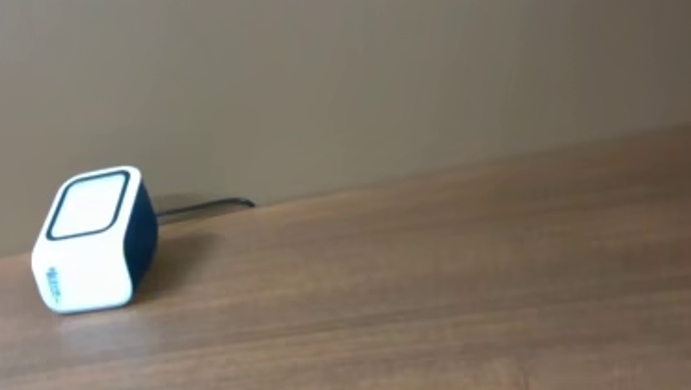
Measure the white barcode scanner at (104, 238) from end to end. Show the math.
True size ≈ 11.1 cm
Opposite edges: (35, 248), (156, 231)
Size in pixels = √((156 − 35)² + (248 − 231)²) = 122 px
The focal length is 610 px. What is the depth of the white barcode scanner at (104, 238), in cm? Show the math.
Distance from the camera = focal length × true size / size in pixels = 610 × 11.1 / 122 = 55.5 cm
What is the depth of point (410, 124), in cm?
59.4
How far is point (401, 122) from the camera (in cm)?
59.4
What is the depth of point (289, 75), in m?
0.582
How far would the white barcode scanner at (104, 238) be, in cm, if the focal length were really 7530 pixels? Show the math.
Distance from the camera = focal length × true size / size in pixels = 7530 × 11.1 / 122 = 685.1 cm
